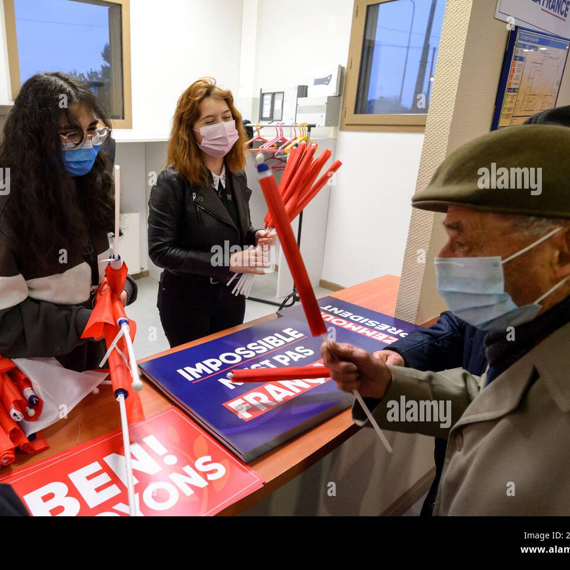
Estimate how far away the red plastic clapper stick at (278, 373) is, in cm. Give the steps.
Edges: (226, 377), (329, 371)
Real size ≈ 30.2 cm
Size in the image = √((329 - 226)² + (377 - 371)²) = 103 px
Focal length ≈ 430 px
Depth = focal length · real size / size in the image = 430 · 30.2 / 103 = 126.1 cm
